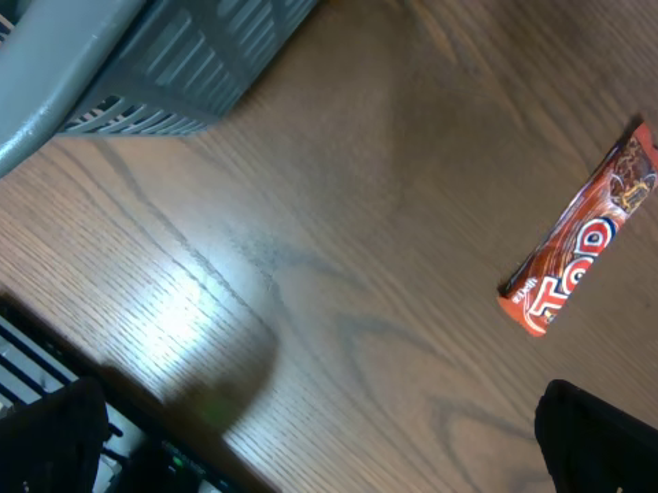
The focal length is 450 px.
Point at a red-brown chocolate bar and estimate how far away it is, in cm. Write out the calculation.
Position in the image: (632, 170)
Edge pixels: (515, 319), (653, 147)
Apparent span = √((653 - 515)² + (319 - 147)²) = 221 px
Real span ≈ 17.6 cm
Distance = focal length × real span / apparent span = 450 × 17.6 / 221 = 35.8 cm
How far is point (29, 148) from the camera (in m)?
0.094
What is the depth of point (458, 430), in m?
0.389
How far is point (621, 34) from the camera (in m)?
0.350
